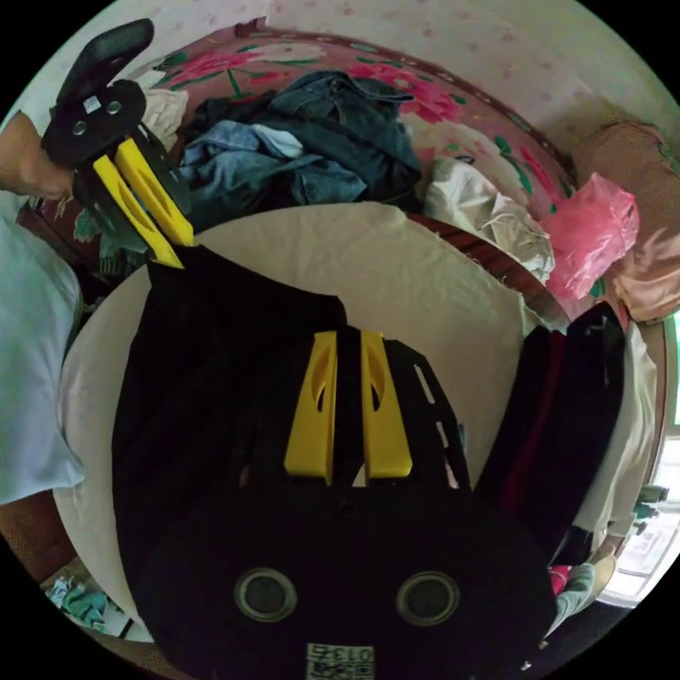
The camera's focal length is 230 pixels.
In this image, the depth of the point at (418, 333) is roughly 35 centimetres.
In this image, the depth of the point at (269, 257) is roughly 33 centimetres.
In this image, the depth of the point at (375, 222) is roughly 37 centimetres.
In this image, the depth of the point at (435, 300) is roughly 36 centimetres.
In this image, the depth of the point at (497, 193) is roughly 50 centimetres.
